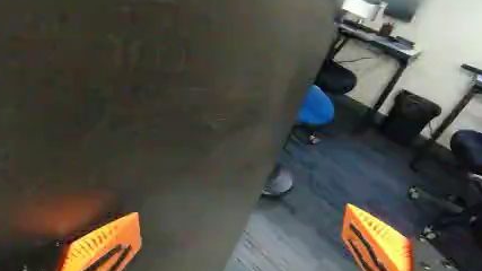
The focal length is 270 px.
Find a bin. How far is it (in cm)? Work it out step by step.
Position in the image: (412, 112)
Opposite edges: (399, 142), (422, 97)
Size in pixels = √((422 - 399)² + (142 - 97)²) = 51 px
True size ≈ 44.3 cm
Depth = focal length × true size / size in pixels = 270 × 44.3 / 51 = 234.5 cm
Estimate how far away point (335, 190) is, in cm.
166.9
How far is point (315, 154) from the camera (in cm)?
194.5
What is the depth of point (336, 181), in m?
1.750
